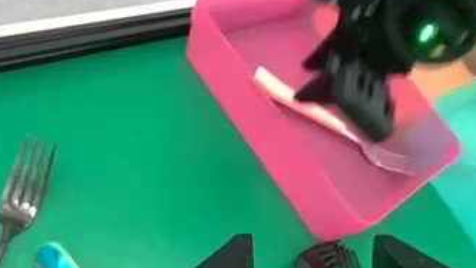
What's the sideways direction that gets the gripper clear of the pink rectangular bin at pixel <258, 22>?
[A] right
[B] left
A

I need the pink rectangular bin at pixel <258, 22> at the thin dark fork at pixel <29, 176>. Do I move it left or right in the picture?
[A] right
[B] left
B

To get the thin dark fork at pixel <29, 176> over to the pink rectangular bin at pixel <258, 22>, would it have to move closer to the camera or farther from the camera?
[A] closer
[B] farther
B

